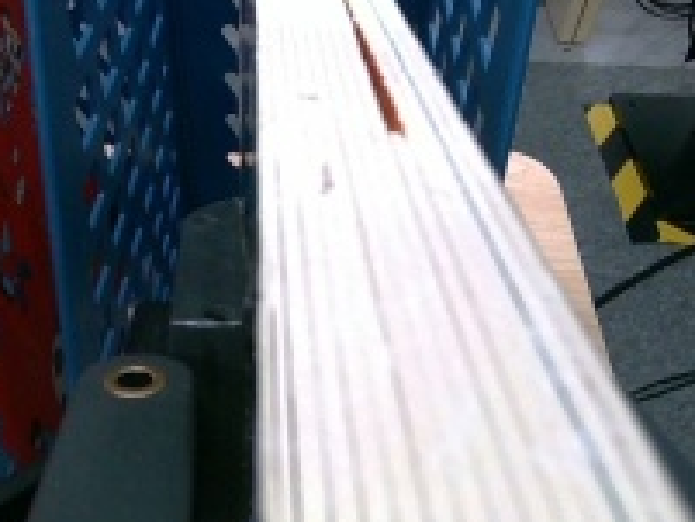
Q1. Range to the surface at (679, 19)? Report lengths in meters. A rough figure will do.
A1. Approximately 1.60 m.

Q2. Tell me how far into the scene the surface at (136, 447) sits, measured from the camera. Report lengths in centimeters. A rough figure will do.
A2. Approximately 7 cm.

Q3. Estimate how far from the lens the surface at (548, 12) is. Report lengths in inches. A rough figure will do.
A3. Approximately 62 in.

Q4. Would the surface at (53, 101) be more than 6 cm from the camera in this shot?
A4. Yes.

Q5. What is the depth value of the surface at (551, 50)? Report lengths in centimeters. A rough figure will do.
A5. Approximately 151 cm.

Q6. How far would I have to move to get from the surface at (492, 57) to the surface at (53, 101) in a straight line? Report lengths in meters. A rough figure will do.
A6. Approximately 0.08 m.

